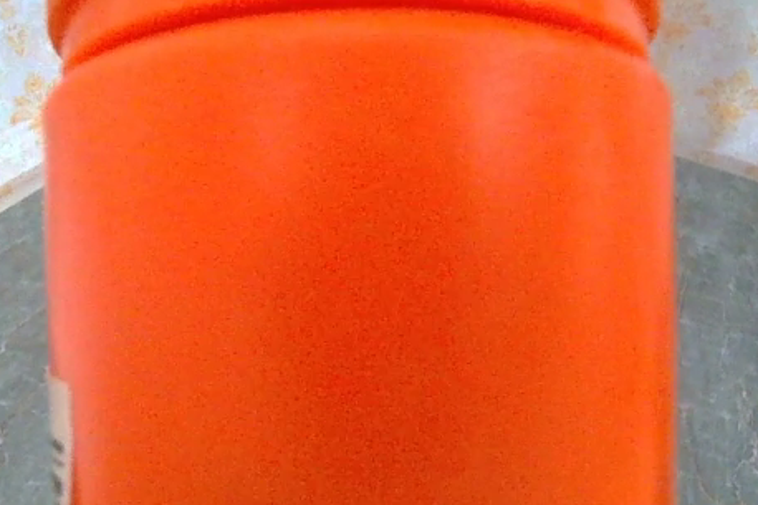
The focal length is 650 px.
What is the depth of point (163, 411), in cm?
4.9
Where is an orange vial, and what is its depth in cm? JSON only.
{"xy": [358, 129], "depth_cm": 4.4}
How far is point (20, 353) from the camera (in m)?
0.40
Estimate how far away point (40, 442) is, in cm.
35.7
